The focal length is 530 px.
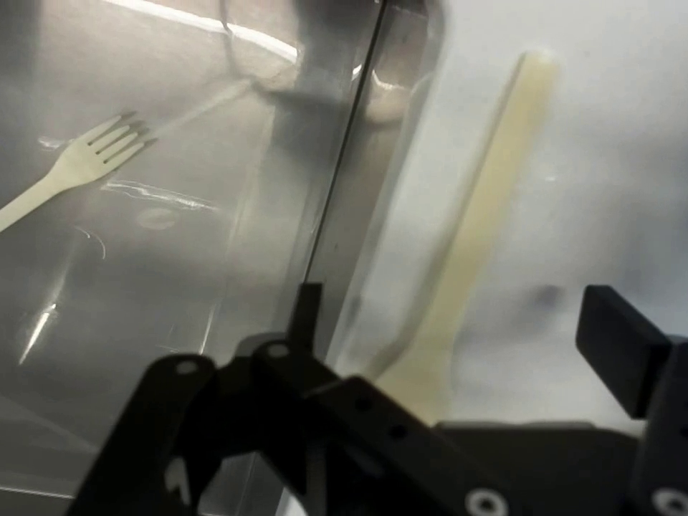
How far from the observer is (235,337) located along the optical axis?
37.8 centimetres

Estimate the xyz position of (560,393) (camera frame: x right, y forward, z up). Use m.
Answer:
(0.080, 0.192, -0.050)

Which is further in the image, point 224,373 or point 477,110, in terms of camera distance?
point 477,110

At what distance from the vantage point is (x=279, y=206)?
33.7 centimetres

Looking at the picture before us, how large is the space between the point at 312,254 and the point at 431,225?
0.651ft

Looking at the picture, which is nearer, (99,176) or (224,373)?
(224,373)

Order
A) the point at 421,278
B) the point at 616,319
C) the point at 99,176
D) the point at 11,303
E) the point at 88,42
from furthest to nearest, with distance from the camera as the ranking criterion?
1. the point at 11,303
2. the point at 99,176
3. the point at 88,42
4. the point at 421,278
5. the point at 616,319

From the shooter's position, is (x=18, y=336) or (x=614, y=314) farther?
(x=18, y=336)

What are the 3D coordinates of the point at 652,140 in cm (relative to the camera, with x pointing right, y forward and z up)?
(9.0, 15.3, 3.5)

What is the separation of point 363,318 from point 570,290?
2.72 inches

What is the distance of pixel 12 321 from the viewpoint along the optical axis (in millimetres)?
359

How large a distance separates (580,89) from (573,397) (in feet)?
0.37

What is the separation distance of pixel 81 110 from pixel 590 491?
31.1 cm

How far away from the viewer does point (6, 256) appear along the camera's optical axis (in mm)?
337

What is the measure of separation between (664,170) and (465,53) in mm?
72

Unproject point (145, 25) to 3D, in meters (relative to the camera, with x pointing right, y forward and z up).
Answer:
(-0.106, 0.284, 0.124)

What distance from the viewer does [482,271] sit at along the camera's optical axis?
16.8 cm

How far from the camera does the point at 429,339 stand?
0.583ft

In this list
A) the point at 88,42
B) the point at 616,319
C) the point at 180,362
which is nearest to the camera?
the point at 180,362

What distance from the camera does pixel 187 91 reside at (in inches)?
11.83

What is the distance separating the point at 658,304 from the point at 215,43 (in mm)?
250

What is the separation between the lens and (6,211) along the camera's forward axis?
1.057 feet

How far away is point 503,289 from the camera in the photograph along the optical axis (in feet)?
0.56
